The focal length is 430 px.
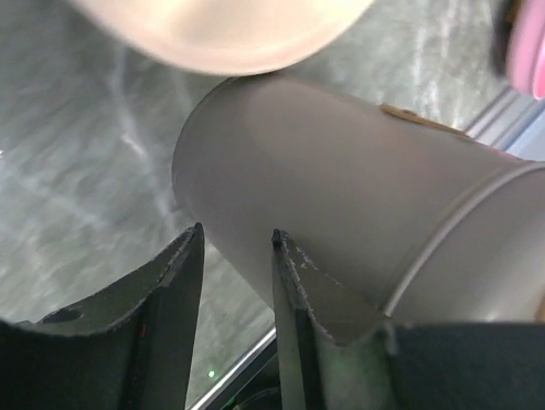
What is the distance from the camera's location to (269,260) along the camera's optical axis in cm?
16.6

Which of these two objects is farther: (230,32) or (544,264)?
(230,32)

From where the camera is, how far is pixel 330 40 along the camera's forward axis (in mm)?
225

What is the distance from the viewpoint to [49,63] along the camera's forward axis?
16.6 cm

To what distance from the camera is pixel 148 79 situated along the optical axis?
0.631ft

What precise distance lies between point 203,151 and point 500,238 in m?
0.13

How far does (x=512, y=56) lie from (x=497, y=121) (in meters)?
0.09

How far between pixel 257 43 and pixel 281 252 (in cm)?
12.6

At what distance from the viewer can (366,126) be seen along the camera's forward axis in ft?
0.55

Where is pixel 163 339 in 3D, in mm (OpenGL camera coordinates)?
(-21, -25, -82)

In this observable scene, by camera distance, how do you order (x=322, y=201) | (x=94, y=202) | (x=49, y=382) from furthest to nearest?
1. (x=94, y=202)
2. (x=322, y=201)
3. (x=49, y=382)

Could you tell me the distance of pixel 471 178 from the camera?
0.427 ft

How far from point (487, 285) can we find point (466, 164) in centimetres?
4.1

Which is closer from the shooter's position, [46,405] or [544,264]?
[46,405]

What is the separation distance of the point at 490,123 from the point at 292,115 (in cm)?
28.4

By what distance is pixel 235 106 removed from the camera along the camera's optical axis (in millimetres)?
200

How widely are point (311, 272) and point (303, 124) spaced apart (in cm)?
8.7

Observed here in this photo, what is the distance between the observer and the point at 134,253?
231mm

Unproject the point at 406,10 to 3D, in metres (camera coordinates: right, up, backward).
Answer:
(0.084, 0.122, -0.268)

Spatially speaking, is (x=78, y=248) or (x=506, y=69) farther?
(x=506, y=69)

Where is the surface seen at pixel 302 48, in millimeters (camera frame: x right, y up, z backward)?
(16, 81, -221)

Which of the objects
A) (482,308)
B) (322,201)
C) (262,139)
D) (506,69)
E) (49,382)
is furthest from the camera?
(506,69)

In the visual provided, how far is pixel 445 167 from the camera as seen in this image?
0.14 meters
